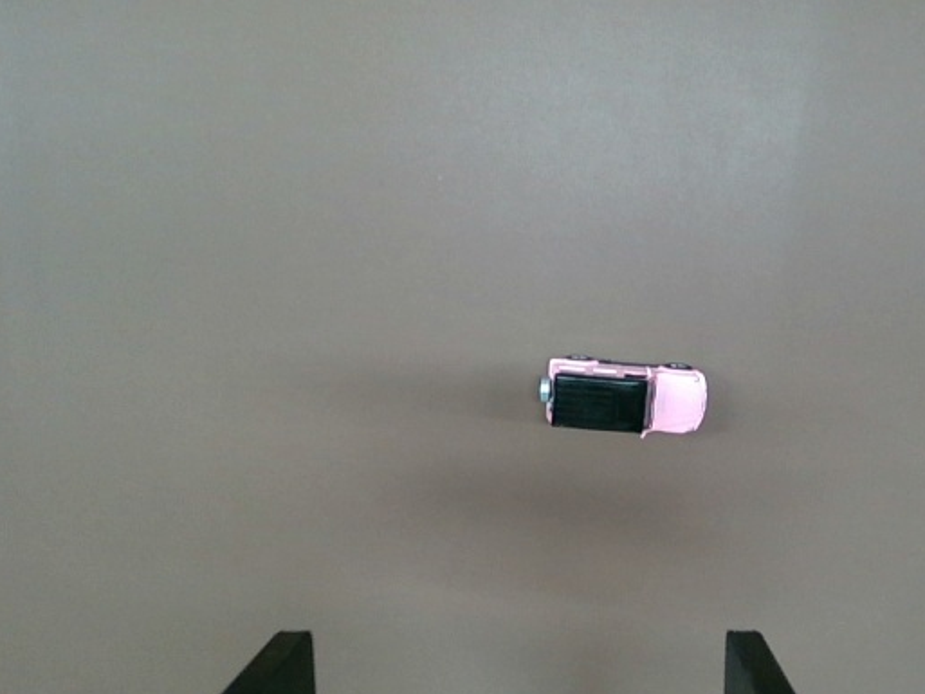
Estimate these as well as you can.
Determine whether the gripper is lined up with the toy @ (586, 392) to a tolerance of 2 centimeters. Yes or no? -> no
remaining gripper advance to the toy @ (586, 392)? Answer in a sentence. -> For the fingertips to be even with the toy @ (586, 392), the arm must advance 378 millimeters.
